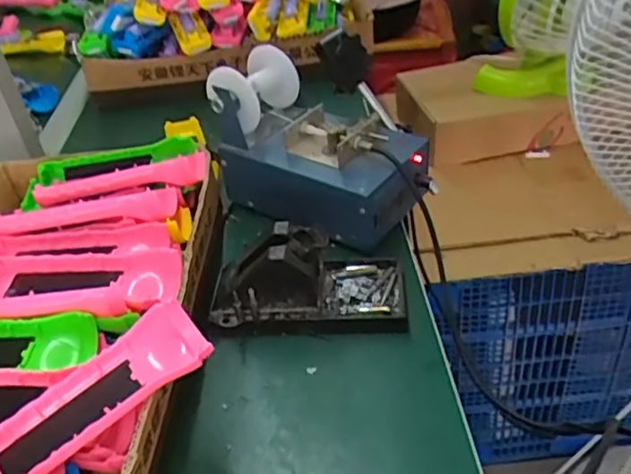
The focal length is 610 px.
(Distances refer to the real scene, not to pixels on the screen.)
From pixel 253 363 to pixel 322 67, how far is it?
1.017 feet

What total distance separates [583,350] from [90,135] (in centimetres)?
83.9

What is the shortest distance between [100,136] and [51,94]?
0.361 feet

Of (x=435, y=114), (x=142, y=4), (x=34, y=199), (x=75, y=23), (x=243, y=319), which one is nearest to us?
(x=243, y=319)

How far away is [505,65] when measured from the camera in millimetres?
1003

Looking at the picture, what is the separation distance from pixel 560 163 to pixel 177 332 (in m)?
0.77

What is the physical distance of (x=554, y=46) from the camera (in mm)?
912

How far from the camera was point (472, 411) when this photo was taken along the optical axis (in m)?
1.10

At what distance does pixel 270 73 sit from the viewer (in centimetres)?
59.8

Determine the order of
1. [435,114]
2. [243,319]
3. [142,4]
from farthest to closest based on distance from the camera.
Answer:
[435,114], [142,4], [243,319]

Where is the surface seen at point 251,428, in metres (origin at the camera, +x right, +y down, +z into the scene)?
(-0.045, 0.134, 0.425)

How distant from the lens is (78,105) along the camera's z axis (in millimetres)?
1015

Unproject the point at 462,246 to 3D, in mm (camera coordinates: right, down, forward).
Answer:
(199, 13, 825)

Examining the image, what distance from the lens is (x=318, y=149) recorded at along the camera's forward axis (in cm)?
56.5

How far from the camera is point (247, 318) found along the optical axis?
1.607 ft

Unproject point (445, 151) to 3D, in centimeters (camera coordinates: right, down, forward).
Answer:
(20.8, -13.7, 97.0)

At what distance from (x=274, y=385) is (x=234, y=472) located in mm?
73

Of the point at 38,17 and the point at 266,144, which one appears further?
the point at 38,17

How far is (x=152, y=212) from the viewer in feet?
1.66

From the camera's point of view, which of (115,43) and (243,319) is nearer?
(243,319)

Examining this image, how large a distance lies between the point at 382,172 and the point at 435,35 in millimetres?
1096

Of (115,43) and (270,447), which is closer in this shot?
(270,447)

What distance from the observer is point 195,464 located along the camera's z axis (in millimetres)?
405
